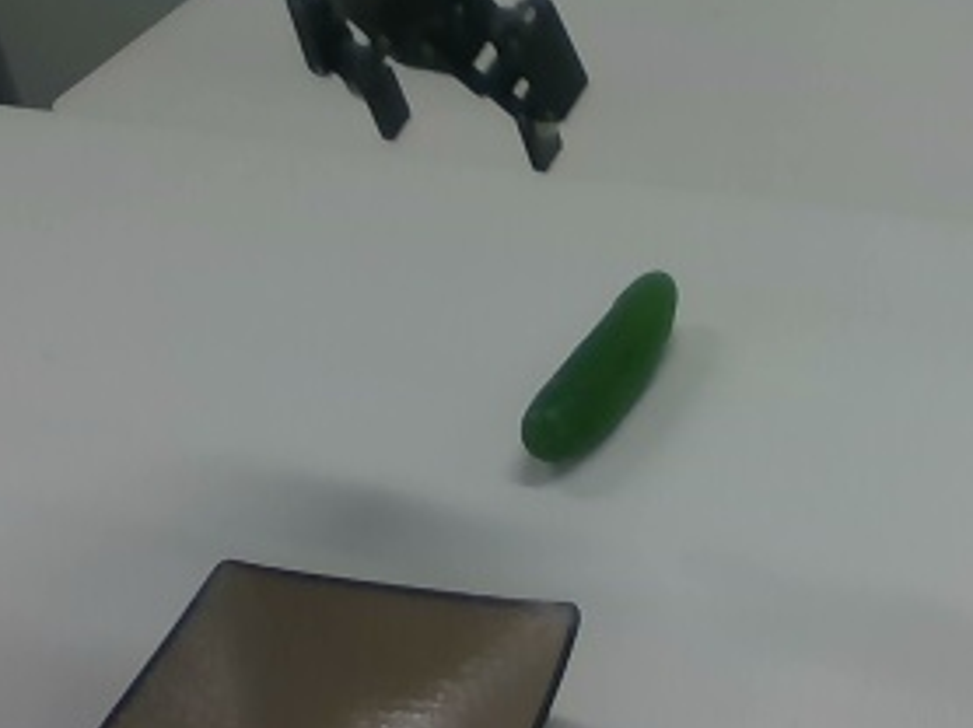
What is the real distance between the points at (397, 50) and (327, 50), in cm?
4.9
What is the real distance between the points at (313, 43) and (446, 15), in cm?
9.7
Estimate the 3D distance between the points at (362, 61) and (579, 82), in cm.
11.1
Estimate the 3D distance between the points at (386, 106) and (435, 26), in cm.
9.8
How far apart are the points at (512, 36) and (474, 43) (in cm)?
2.8
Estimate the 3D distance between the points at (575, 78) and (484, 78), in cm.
4.4
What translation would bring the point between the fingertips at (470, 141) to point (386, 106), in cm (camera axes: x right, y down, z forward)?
-4.4, -1.8, 0.5
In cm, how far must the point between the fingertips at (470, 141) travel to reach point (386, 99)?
4.9
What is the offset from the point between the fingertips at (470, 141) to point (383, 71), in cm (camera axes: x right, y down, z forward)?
-4.5, -3.6, -0.3
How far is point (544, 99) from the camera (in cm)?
101.3
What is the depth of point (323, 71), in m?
1.083
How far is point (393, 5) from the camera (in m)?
0.973
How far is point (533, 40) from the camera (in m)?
0.989
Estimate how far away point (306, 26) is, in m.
1.058
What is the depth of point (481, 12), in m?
1.004
